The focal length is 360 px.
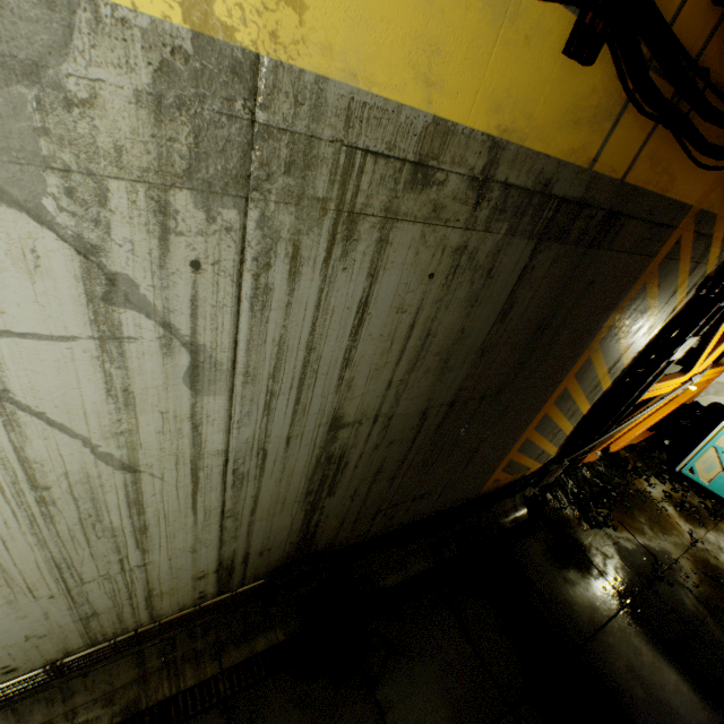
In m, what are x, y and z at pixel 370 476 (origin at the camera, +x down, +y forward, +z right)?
(1.15, 3.64, 0.09)

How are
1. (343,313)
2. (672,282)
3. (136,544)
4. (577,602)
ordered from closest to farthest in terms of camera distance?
(343,313), (136,544), (672,282), (577,602)

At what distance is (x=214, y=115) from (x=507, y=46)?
1339mm

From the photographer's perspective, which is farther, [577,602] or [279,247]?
[577,602]

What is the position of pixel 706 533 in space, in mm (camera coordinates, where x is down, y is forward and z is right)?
(3667, 7746, 7371)

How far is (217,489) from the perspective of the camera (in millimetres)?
2637

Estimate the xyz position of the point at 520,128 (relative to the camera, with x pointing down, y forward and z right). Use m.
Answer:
(-1.24, 1.92, 0.85)

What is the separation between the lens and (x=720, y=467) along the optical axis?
8547mm

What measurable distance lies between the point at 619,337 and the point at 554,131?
3.27m

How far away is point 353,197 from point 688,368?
349 inches

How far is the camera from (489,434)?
14.5ft

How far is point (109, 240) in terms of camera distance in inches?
54.7

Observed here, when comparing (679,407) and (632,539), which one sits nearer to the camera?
(632,539)

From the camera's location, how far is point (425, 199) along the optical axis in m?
1.93

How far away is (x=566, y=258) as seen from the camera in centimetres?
286

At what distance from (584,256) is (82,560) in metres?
4.34

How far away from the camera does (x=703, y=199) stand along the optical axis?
3.27 metres

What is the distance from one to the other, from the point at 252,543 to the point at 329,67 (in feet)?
11.7

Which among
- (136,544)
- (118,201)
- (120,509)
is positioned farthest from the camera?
(136,544)

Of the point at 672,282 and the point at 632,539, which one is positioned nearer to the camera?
the point at 672,282

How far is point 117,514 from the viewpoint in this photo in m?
2.32

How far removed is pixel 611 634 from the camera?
5.46 meters

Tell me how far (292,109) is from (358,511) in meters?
3.74
